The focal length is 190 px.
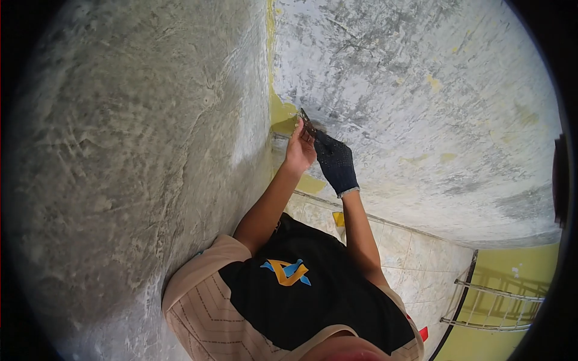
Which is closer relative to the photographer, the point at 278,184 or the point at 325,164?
the point at 325,164

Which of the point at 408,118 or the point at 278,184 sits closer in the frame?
the point at 408,118

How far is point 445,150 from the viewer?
346 mm

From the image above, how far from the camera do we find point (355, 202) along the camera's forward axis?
386mm

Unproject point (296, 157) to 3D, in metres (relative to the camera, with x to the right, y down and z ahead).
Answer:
(0.029, -0.061, 0.477)

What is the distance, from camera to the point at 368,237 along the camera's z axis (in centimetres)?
40.3

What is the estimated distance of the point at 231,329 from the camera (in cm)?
13.9

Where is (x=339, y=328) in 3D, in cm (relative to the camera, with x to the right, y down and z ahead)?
(6.0, 16.4, 15.0)

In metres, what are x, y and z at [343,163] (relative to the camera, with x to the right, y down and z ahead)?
(0.125, -0.039, 0.382)

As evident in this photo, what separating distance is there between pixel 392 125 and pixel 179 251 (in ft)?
1.560

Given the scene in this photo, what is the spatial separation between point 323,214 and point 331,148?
1165mm

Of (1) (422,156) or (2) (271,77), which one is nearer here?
(2) (271,77)

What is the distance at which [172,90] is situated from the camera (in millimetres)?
108

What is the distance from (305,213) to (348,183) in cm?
112.9

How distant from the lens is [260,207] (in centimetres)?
46.6

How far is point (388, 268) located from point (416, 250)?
400mm

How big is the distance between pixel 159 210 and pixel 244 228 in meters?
0.323

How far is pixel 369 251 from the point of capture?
1.288 ft

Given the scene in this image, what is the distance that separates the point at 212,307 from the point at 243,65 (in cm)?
29.8

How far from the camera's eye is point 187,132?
5.94 inches

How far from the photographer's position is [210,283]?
0.176 metres
